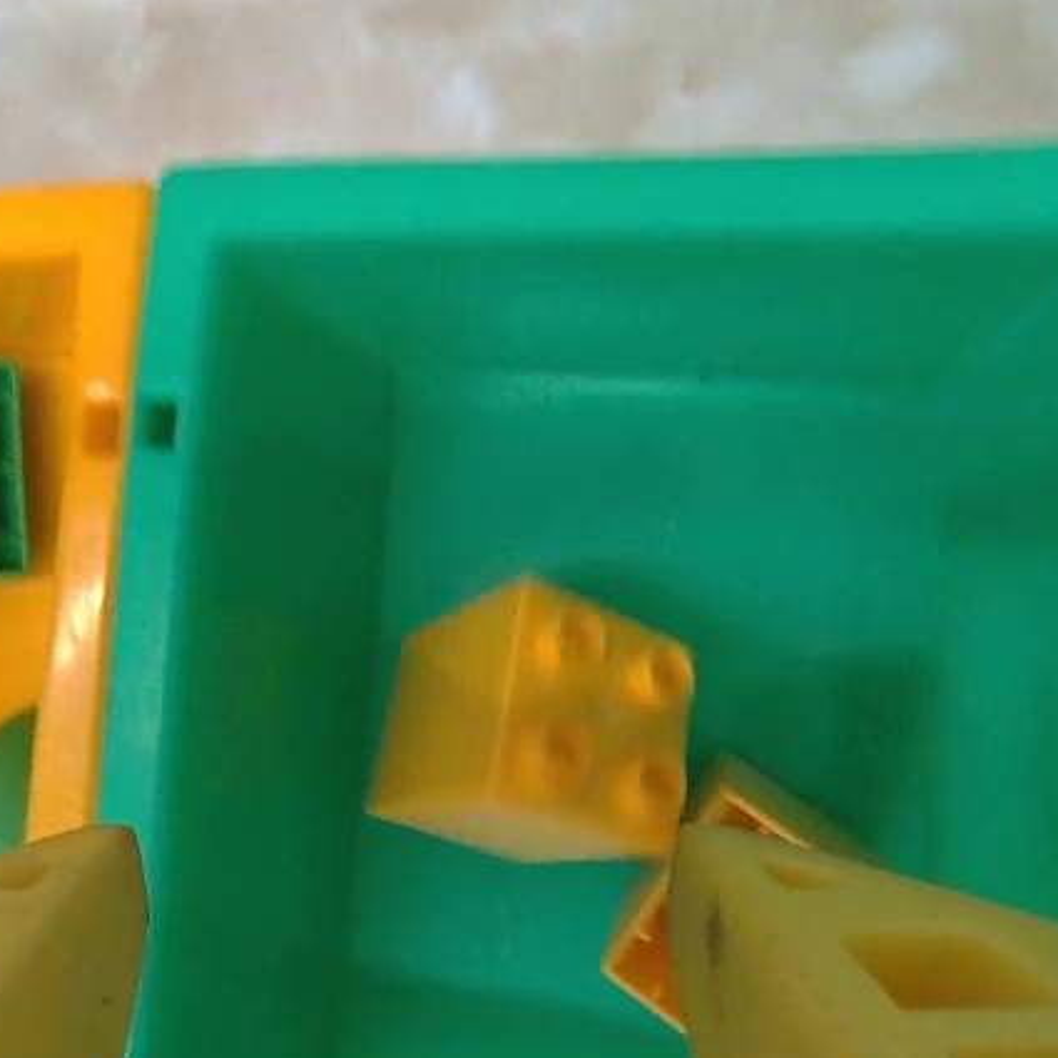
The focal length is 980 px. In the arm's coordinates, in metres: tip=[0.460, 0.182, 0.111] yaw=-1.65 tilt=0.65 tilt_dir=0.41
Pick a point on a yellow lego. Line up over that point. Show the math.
Yellow lego: pixel (536, 733)
Where the gripper would land: (518, 792)
Offset right in the picture ≈ 0.001 m
Offset up in the picture ≈ 0.008 m
Picture right, in the arm's axes = (cos(yaw), sin(yaw)) = (cos(-1.65), sin(-1.65)) = (-0.079, -0.997)
Picture up, in the arm's axes = (-sin(yaw), cos(yaw)) = (0.997, -0.079)
Move = offset right × picture right + offset up × picture up = 0.001 × (-0.079, -0.997) + 0.008 × (0.997, -0.079) = (0.008, -0.002) m
Target = tip + move = (0.460, 0.182) + (0.008, -0.002) = (0.468, 0.180) m
Distance to move = √(0.008² + (-0.002)²) = 0.008 m
Lined up to begin with (within 0.02 m)? 0.008 < 0.02, so yes
